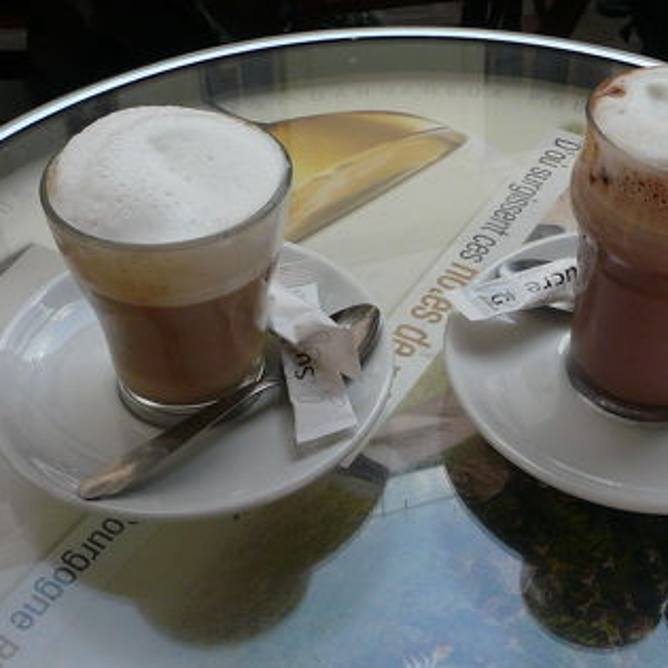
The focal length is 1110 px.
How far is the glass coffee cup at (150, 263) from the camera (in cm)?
40.6
